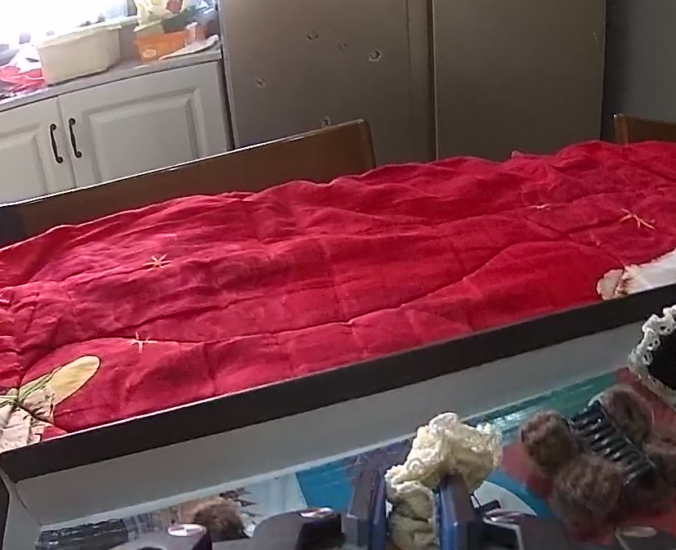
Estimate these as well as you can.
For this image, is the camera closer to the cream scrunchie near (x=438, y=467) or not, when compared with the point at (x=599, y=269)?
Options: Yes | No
Yes
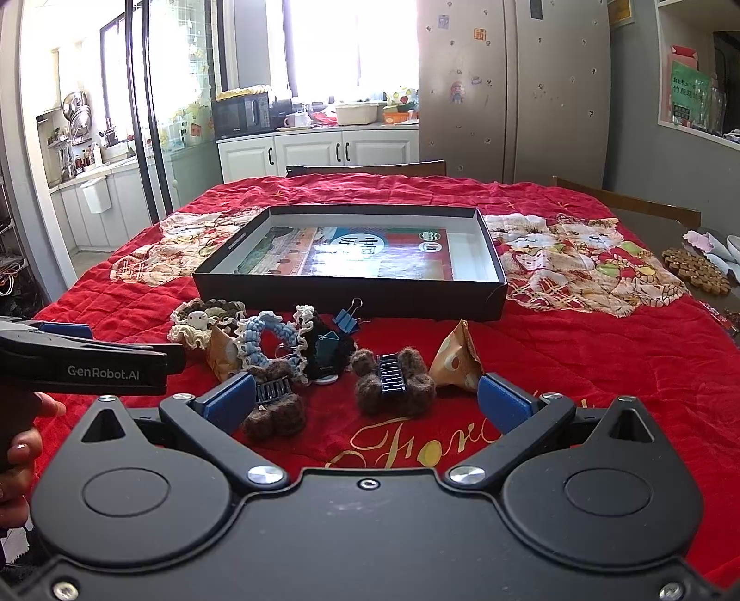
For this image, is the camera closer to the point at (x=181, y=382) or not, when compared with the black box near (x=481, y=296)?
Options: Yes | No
Yes
